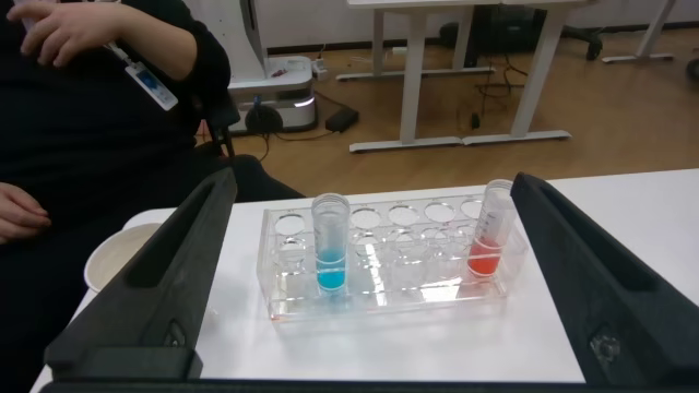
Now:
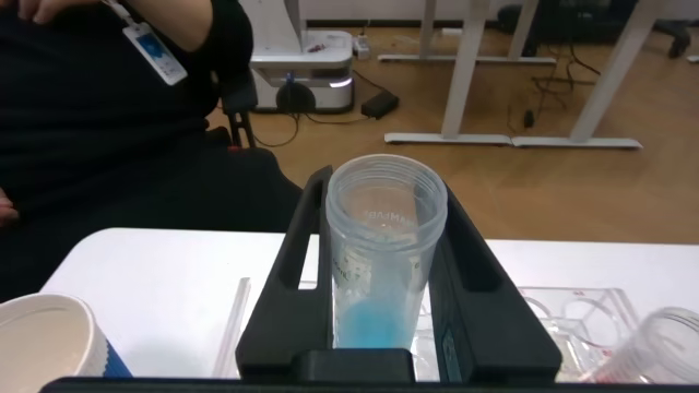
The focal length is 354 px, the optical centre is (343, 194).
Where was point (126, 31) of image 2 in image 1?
[127, 69]
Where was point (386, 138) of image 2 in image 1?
[350, 148]
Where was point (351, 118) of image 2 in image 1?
[316, 134]
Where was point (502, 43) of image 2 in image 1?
[446, 57]
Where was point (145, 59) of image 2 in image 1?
[145, 91]
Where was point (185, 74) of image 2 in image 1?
[176, 101]
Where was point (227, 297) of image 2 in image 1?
[248, 242]
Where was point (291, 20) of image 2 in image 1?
[253, 49]
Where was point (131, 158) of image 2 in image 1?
[139, 171]
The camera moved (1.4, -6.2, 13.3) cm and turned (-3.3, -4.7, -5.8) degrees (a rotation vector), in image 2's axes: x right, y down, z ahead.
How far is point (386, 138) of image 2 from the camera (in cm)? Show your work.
Match in image 1: (350, 148)
Lens distortion: small
Corrected for the turn = (350, 148) rotated by (3.3, 4.7, 5.8) degrees = (385, 129)
Disparity in y = 129 - 138 = -9 px, too small to triangulate
Depth ≈ 166.9 cm
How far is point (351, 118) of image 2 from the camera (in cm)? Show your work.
Match in image 1: (316, 134)
Lens distortion: small
Corrected for the turn = (316, 134) rotated by (3.3, 4.7, 5.8) degrees = (352, 112)
Disparity in y = 112 - 118 = -6 px, too small to triangulate
Depth ≈ 183.7 cm
